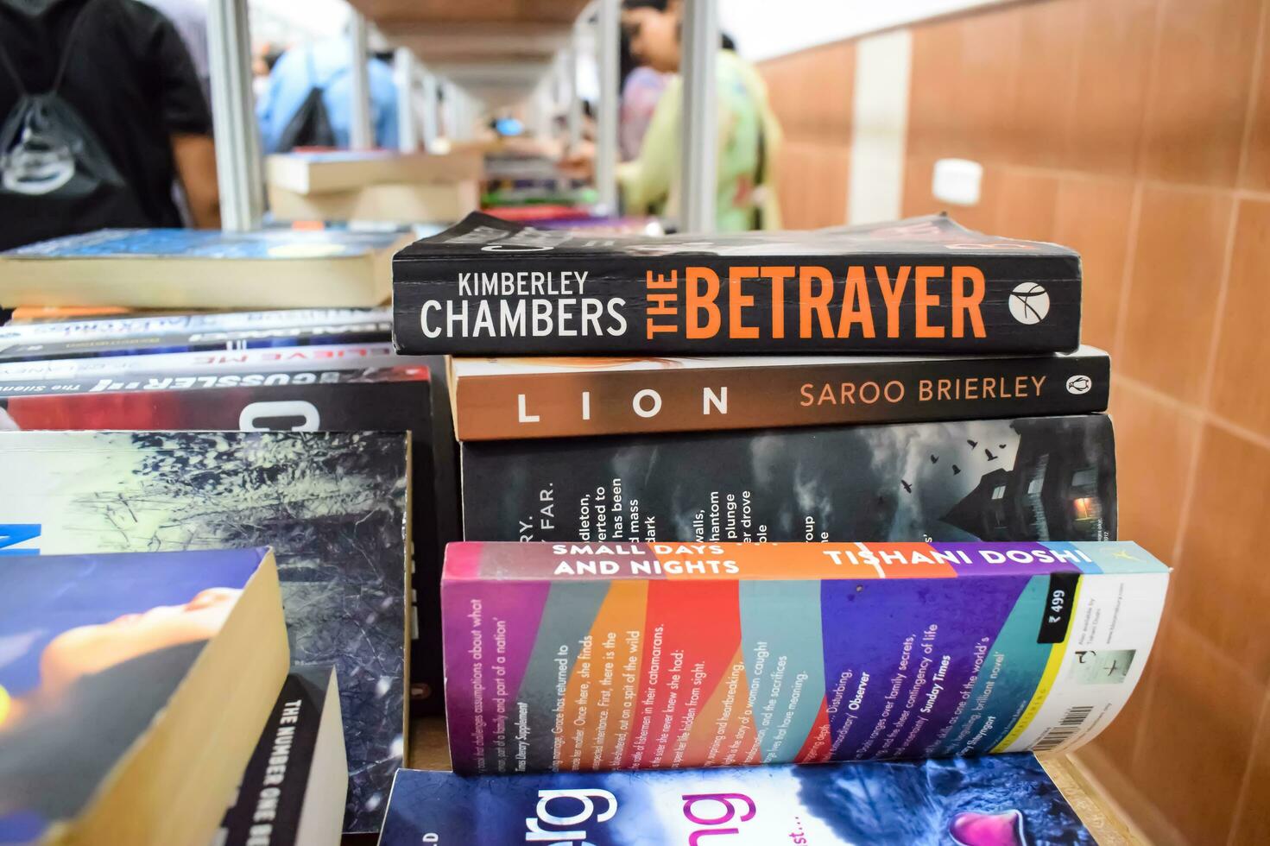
> If I'm looking through this camera, how far away is the brown book spine near [775, 393]? [centimetres] Return JSON.
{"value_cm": 34.9}
> What's the distance from my viewpoint to pixel [110, 713]? [centimetres] Return JSON.
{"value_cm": 25.4}
> hey which is further back, pixel [613, 398] or pixel [47, 286]
Return JSON.
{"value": "pixel [47, 286]"}
> Determine the distance from the brown book spine near [775, 393] to the black book spine near [738, 304]. [centimetres] Return JSON.
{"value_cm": 2.9}
> The black book spine near [738, 304] is how far from the camera? [centimetres] Return JSON.
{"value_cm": 35.4}
> Depth to pixel [1047, 661], please. [centimetres] Return JSON.
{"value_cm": 33.2}
